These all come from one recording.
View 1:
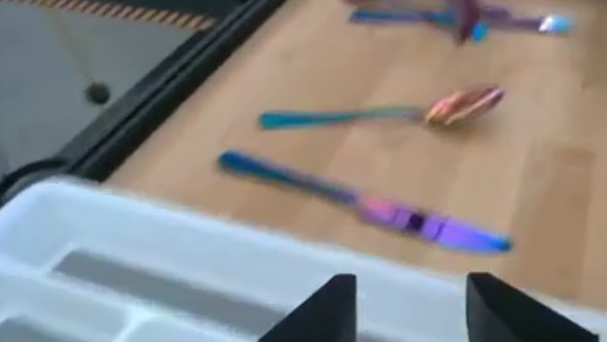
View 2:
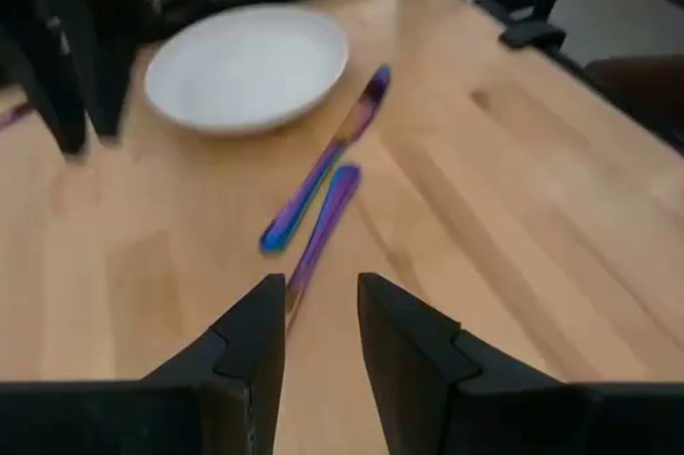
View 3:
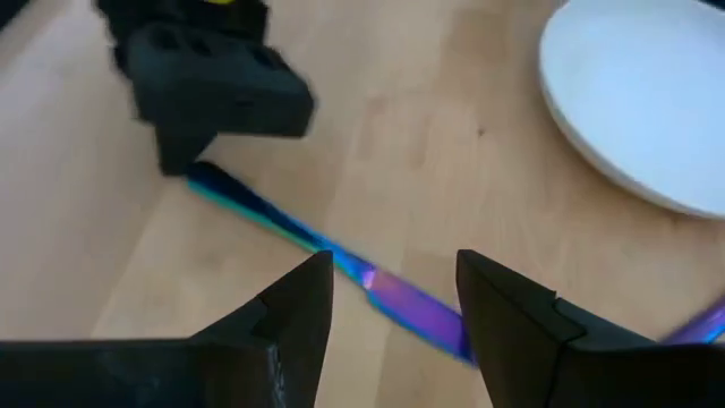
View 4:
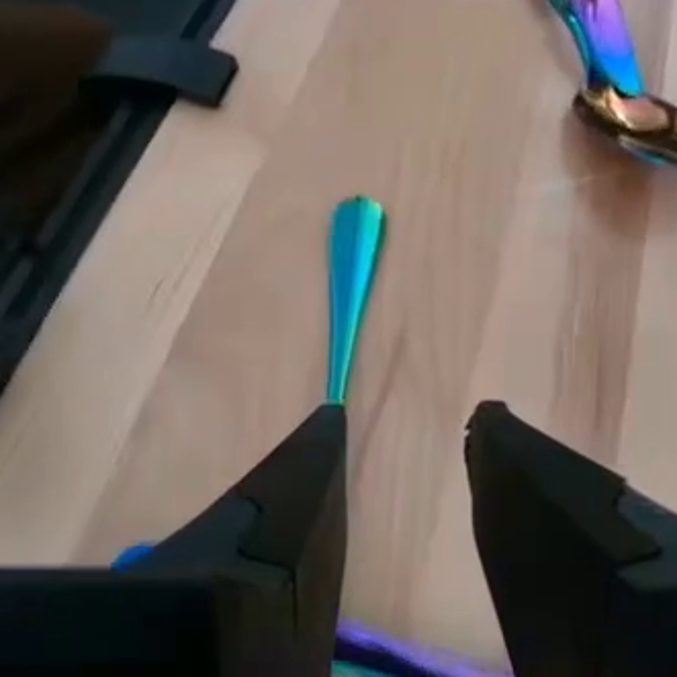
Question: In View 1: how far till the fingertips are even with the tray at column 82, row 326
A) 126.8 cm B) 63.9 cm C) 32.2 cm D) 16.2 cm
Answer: D) 16.2 cm

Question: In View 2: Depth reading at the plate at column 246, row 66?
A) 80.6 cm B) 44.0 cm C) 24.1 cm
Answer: B) 44.0 cm

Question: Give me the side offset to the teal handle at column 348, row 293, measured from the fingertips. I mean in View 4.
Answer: left: 0.8 cm

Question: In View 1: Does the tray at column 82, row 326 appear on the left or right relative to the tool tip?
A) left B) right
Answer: A) left

